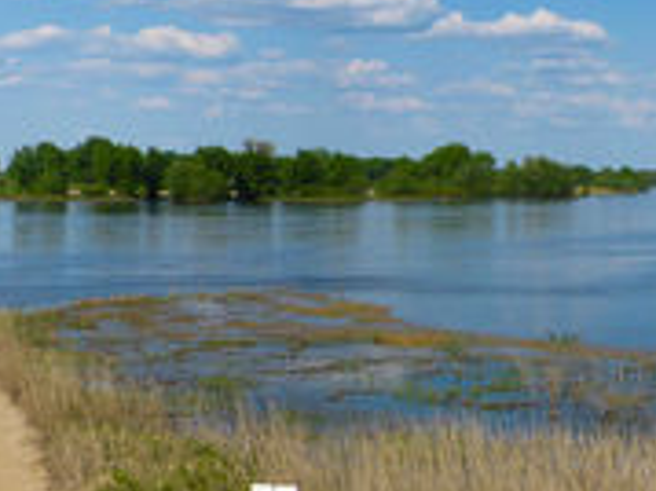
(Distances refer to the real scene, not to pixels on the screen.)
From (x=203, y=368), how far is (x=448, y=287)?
88.4ft

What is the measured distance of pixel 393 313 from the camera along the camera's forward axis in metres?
49.8

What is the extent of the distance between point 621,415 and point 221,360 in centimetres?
1024

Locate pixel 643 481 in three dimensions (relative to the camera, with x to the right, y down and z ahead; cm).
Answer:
(230, 178, 1632)

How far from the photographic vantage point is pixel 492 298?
56461mm

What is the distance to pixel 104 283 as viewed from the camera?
6145 centimetres

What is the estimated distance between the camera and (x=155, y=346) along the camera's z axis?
130ft

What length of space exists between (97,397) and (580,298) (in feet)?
107

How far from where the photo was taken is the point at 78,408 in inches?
971

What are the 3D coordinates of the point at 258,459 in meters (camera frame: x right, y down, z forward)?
(-0.67, 1.87, 18.51)

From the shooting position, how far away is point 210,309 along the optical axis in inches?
1960

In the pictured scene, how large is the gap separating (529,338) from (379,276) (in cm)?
2470

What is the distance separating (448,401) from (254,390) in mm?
3013

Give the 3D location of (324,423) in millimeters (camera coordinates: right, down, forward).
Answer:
(-135, 2228, 26653)

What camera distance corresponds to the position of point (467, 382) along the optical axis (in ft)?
108

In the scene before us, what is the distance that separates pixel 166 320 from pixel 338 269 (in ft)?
83.6

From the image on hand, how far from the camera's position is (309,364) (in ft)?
119

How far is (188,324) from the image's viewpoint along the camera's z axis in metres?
45.2
